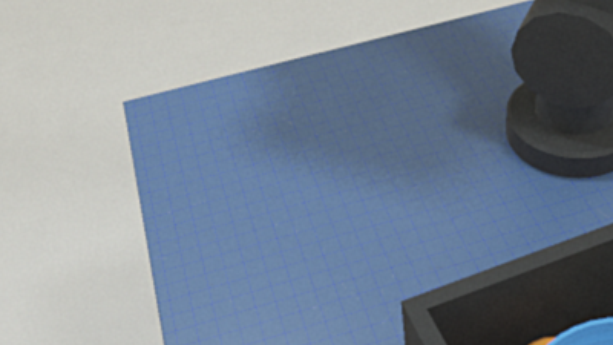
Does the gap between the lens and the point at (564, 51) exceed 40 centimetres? Yes.
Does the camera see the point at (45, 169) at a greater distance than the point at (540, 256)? Yes.
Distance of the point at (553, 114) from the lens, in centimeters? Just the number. 85.7
